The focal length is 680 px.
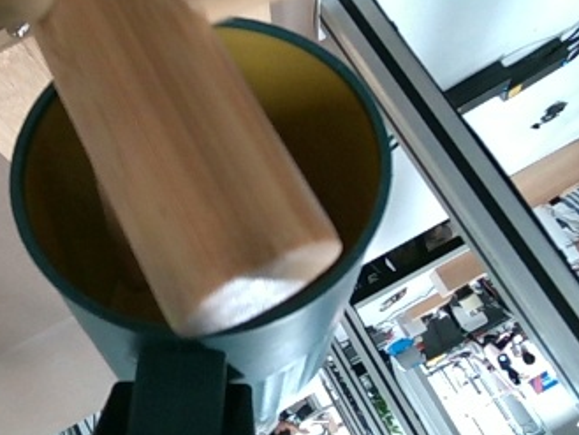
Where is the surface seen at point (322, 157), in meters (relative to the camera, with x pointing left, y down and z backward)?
(-0.008, -0.016, -0.178)

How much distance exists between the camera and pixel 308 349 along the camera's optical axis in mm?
156

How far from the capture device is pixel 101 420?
0.457 feet

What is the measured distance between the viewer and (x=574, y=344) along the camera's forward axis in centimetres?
48.1

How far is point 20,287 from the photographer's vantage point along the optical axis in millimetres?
786

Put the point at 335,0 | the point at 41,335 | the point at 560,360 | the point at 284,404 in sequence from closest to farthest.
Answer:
the point at 284,404
the point at 560,360
the point at 335,0
the point at 41,335

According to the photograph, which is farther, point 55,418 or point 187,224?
point 55,418

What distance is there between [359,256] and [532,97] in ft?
3.79

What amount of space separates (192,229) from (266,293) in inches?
0.50

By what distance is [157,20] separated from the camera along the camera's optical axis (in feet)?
0.30

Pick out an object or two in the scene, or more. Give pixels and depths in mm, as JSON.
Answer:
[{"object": "cup", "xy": [307, 335], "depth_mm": 145}]

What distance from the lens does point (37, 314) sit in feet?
2.91

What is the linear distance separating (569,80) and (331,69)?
46.52 inches

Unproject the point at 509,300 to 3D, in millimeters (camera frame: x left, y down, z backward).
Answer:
(-157, 59, -513)

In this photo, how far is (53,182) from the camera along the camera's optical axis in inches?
6.02

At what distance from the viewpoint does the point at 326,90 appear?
16.4 centimetres

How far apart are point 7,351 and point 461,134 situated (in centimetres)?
73.1

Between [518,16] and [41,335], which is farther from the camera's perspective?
[41,335]
